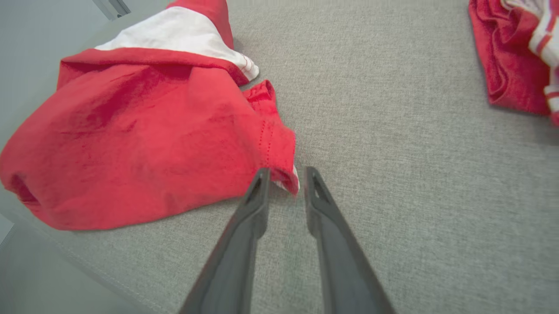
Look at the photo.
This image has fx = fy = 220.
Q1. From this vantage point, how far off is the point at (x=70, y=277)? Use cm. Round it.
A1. 20

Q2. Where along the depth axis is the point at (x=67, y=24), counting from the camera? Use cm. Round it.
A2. 72

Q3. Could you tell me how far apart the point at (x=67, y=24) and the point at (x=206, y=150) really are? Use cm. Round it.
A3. 102

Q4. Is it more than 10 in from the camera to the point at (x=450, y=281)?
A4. No.

